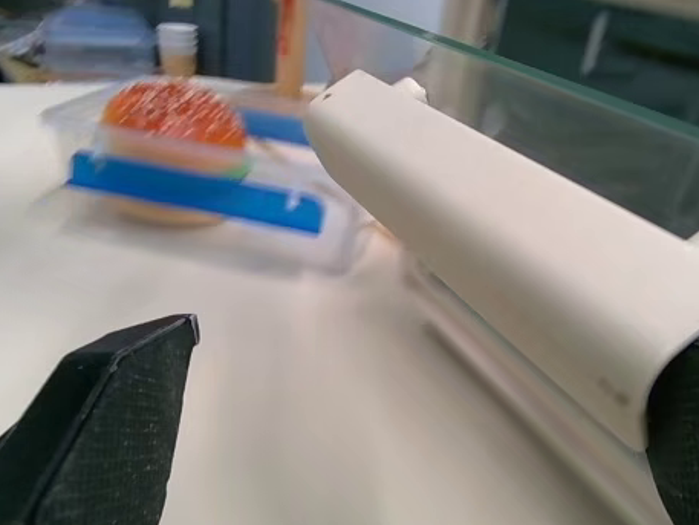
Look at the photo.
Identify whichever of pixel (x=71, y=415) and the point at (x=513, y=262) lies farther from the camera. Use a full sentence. Of pixel (x=71, y=415) and the point at (x=513, y=262), the more remote from the camera is the point at (x=513, y=262).
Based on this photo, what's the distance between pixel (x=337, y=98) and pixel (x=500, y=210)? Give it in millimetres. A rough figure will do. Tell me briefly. Going straight from pixel (x=337, y=98) to pixel (x=500, y=210) covers 59 millimetres.
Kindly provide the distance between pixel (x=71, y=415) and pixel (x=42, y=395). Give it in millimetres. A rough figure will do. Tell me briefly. The distance from pixel (x=71, y=415) to pixel (x=42, y=395) is 6 millimetres.
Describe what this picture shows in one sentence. Black gripper fingers reach over a white table beside a white curved piece and a glass panel, with a burger and a clear, blue-clipped container blurred behind.
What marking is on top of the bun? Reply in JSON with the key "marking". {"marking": "small white specks"}
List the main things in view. Burger, clear container with blue clips, white curved piece, glass panel, black gripper fingers, white table
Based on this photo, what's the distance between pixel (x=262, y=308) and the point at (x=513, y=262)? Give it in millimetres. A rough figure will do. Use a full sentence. The Euclidean distance from pixel (x=262, y=308) to the point at (x=513, y=262) measures 251 millimetres.
